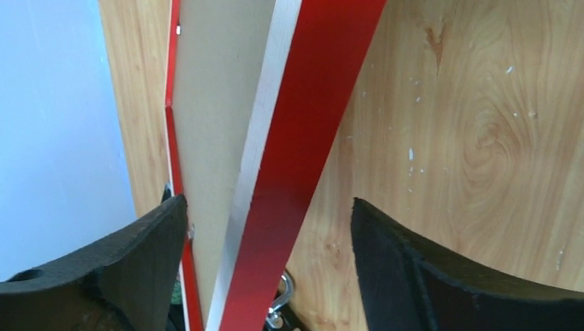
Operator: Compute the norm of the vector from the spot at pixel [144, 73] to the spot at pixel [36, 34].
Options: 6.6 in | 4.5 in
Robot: 6.6 in
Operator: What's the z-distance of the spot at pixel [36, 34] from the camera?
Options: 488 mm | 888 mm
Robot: 488 mm
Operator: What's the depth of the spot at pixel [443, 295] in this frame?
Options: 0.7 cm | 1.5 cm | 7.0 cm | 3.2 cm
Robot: 7.0 cm
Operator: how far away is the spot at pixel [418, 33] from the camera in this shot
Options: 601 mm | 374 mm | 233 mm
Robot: 233 mm
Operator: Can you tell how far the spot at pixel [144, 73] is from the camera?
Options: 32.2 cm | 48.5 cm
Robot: 48.5 cm
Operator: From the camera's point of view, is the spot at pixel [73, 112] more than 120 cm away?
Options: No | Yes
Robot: No
